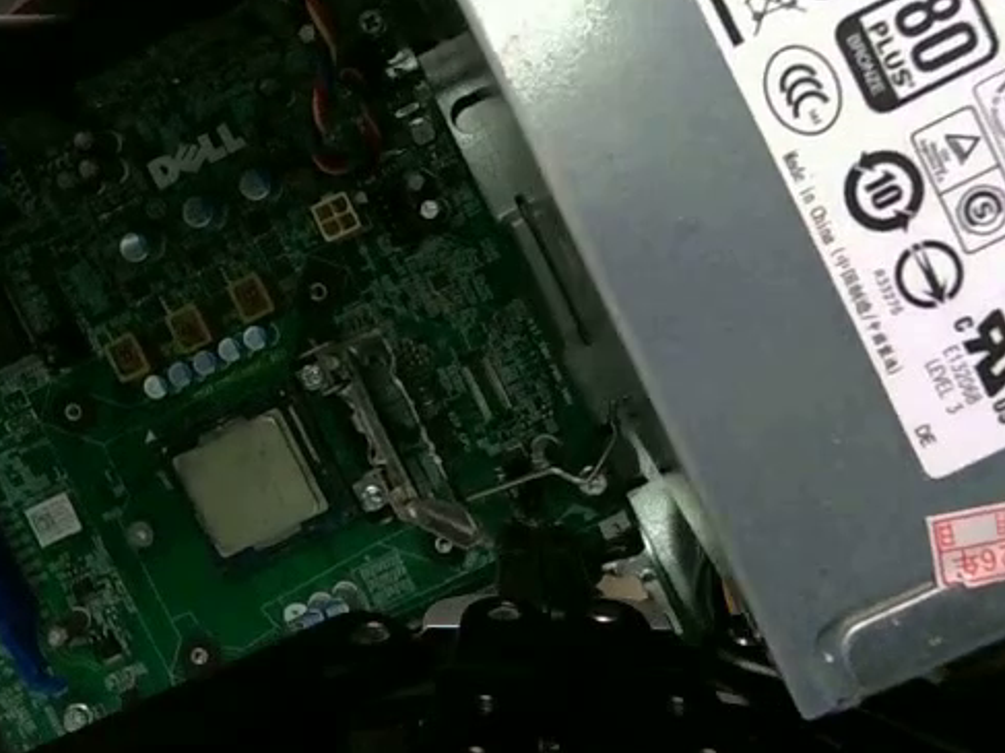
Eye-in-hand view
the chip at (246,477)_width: 1.3 inches
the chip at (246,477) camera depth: 8.4 inches
